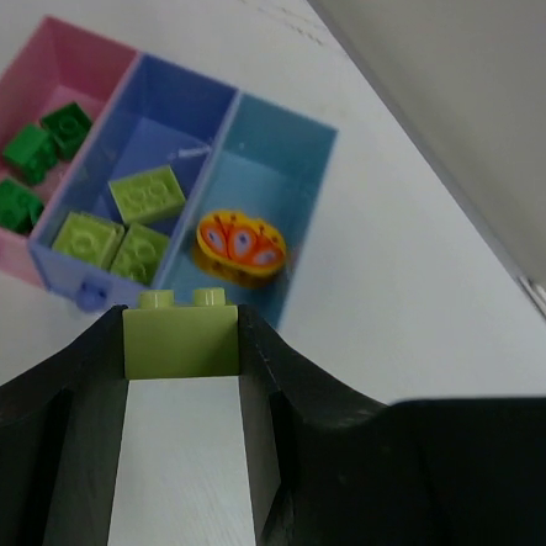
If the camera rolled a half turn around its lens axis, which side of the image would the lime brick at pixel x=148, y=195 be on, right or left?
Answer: right
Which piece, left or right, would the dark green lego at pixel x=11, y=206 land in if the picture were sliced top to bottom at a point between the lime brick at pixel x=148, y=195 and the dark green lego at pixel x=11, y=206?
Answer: left
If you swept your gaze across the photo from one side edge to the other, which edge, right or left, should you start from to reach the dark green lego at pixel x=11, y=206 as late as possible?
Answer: right
